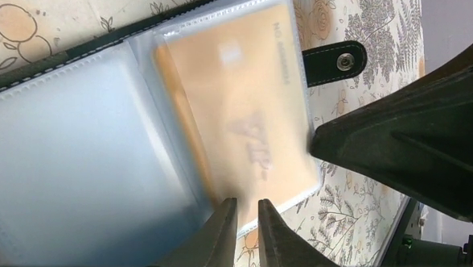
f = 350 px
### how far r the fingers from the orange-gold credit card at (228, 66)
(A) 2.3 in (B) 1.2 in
A

